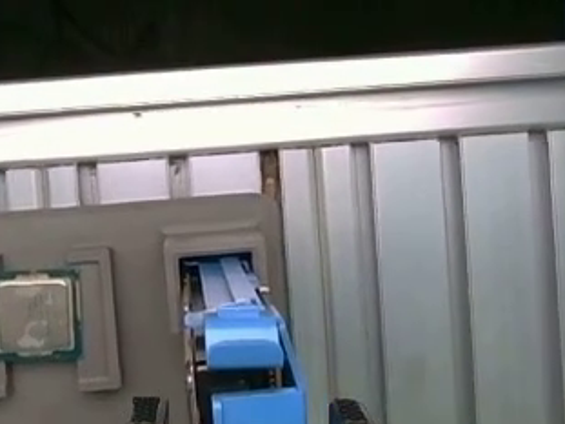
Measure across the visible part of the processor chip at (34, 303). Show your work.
True size: about 3.6 cm
Edges: (33, 271), (37, 359)
Apparent size = sqrt((37 - 33)^2 + (359 - 271)^2) = 88 px
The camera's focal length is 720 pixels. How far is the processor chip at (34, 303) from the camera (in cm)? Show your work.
Depth = focal length * true size / apparent size = 720 * 3.6 / 88 = 29.5 cm
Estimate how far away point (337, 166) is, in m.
0.316
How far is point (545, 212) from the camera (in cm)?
31.8
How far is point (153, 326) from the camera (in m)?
0.304
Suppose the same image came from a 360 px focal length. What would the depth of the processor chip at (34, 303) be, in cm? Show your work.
Depth = focal length * true size / apparent size = 360 * 3.6 / 88 = 14.7 cm
